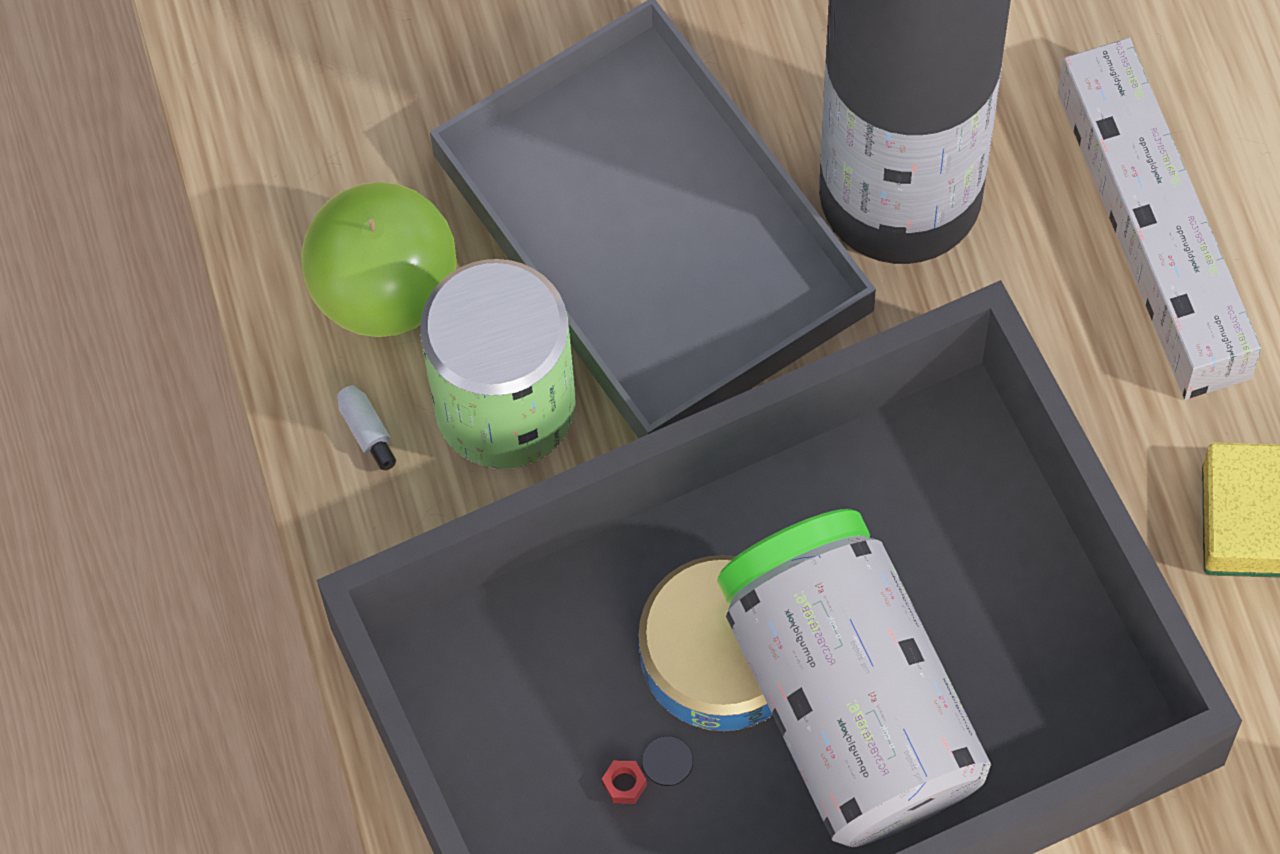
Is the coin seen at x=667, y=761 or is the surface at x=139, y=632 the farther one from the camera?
It's the surface at x=139, y=632.
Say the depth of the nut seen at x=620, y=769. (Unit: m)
That's 1.98 m.
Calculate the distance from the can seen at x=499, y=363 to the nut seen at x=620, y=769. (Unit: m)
roughly 0.21 m
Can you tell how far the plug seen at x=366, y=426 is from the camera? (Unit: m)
About 2.05 m from the camera.
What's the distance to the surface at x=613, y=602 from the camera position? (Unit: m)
That's 2.02 m.
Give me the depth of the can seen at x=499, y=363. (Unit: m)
About 1.96 m.
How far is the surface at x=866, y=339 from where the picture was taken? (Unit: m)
Maybe 2.00 m.
